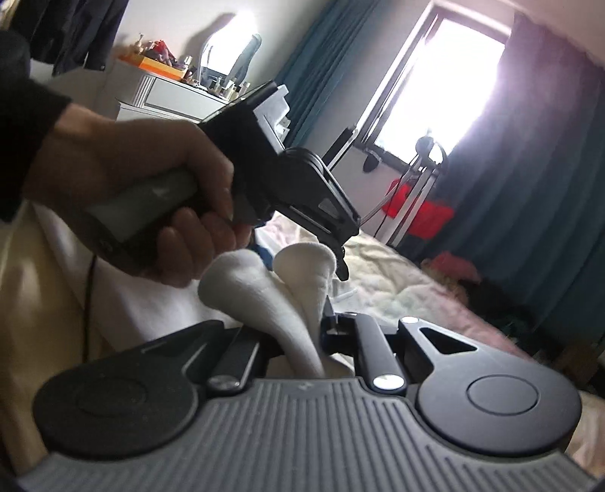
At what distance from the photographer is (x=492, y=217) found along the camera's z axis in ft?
4.520

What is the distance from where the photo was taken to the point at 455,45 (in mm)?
1494

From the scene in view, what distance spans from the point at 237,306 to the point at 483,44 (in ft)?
7.636

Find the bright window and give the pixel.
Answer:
[441,82]

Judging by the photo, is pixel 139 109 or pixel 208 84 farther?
pixel 208 84

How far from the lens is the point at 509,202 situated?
52.06 inches

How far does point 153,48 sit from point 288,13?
109.0 centimetres

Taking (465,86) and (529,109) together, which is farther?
(465,86)

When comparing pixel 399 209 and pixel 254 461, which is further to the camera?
pixel 399 209

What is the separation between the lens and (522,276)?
126.9 cm

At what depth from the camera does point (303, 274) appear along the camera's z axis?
106 mm

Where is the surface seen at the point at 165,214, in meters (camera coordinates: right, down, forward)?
(-0.080, -0.014, 0.142)

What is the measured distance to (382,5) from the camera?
165.5 centimetres

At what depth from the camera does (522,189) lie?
127.5 cm

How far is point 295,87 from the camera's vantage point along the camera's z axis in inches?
76.81

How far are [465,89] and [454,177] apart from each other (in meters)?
0.683

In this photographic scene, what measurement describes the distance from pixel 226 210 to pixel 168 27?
1.758 metres

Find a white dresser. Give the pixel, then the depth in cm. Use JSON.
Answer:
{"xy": [170, 94], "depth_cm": 103.4}

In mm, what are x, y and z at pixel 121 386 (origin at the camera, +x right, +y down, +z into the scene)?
(-43, 33, 47)
